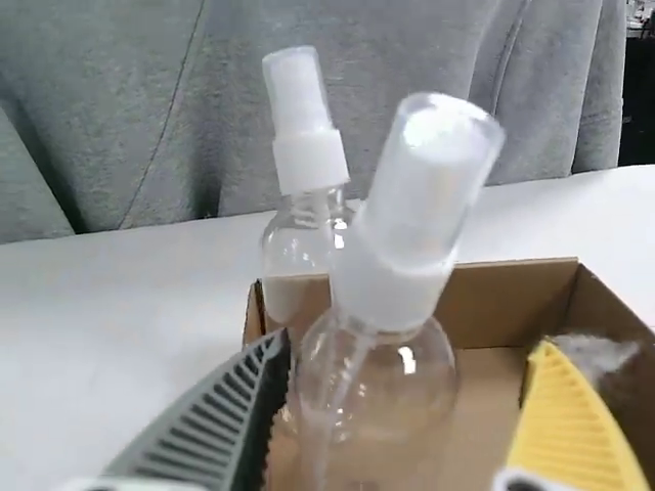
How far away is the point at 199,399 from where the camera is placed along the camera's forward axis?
93 mm

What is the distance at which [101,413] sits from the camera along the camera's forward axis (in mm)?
219

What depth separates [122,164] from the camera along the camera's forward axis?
340mm

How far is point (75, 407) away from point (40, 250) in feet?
0.54

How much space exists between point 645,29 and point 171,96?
1893 mm

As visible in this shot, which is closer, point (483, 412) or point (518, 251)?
point (483, 412)

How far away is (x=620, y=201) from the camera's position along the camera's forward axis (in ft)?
1.26

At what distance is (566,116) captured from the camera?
0.39m

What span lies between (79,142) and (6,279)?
0.10 meters

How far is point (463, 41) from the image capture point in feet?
1.08

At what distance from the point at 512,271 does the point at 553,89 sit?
0.23 m

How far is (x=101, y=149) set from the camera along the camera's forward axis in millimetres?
333

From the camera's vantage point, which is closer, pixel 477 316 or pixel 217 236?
pixel 477 316

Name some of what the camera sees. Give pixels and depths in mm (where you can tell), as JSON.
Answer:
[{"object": "cardboard box", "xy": [491, 308], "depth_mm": 241}, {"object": "clear bottle", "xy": [374, 380]}]

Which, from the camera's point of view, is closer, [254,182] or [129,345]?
[129,345]

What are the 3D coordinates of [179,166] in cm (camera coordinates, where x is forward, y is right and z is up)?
(34.7, -11.2, 6.0)

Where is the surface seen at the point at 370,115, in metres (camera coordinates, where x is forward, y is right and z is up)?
(0.349, 0.031, 0.099)

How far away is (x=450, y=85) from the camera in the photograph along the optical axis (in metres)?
0.35
